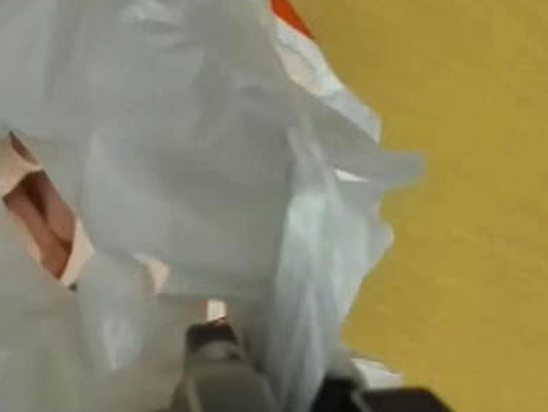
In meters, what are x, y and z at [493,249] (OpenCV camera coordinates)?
(0.116, 0.025, 0.585)

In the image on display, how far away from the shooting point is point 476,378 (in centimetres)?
60.9

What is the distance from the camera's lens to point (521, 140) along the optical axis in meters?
0.572

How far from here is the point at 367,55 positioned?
50.5cm

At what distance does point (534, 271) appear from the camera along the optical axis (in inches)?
23.86

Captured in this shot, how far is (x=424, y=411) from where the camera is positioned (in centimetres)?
13.9

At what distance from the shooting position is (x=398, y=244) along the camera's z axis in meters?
0.548

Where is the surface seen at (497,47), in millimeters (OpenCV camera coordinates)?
(109, -79, 545)

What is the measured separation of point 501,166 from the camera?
0.570 metres

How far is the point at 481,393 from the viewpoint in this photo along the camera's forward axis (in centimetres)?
61.4

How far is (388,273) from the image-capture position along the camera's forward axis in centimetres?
55.2

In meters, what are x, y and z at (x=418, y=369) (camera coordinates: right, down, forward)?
(0.078, 0.091, 0.583)
